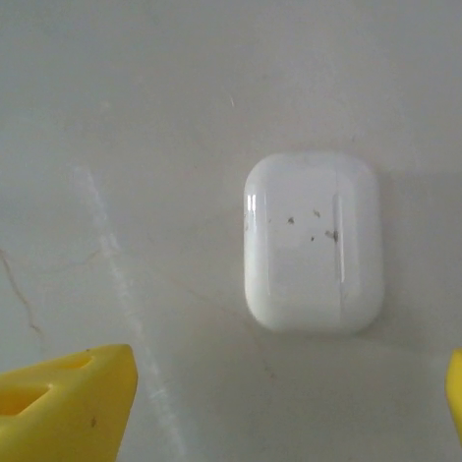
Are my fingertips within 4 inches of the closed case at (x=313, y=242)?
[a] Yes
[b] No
a
